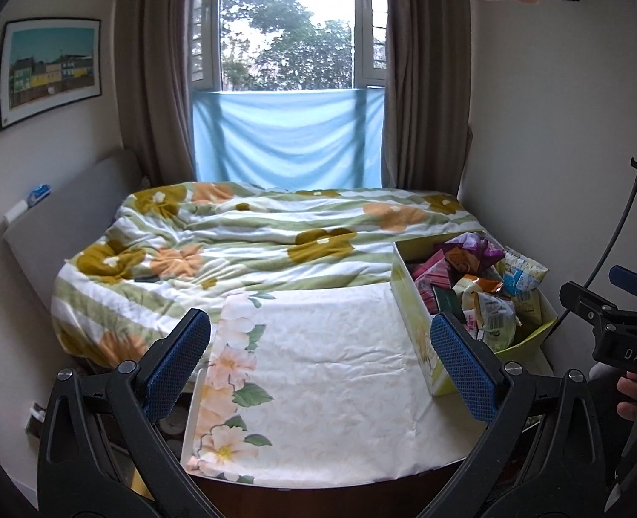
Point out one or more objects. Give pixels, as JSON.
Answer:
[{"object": "window", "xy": [288, 47]}]

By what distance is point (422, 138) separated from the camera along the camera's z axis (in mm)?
1412

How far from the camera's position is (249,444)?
326 millimetres

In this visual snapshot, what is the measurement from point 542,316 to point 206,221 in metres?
1.29

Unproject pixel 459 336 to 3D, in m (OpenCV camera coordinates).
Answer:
(0.058, 0.033, 0.095)

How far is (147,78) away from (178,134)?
0.43 m

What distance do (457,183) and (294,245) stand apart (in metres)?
1.19

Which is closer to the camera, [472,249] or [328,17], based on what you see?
[472,249]

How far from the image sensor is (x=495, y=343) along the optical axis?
13.31 inches

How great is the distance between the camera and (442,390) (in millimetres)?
363

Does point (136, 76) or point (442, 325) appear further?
point (136, 76)

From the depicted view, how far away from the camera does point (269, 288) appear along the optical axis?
0.89 metres

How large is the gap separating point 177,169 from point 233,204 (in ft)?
1.84

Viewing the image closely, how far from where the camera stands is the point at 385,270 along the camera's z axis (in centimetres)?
92.7

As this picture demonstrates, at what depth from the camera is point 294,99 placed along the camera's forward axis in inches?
55.62

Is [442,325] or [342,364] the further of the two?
[342,364]

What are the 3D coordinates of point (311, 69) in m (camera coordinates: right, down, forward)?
(-0.051, -1.168, 1.319)

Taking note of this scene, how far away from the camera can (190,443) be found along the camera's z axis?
30.8 centimetres
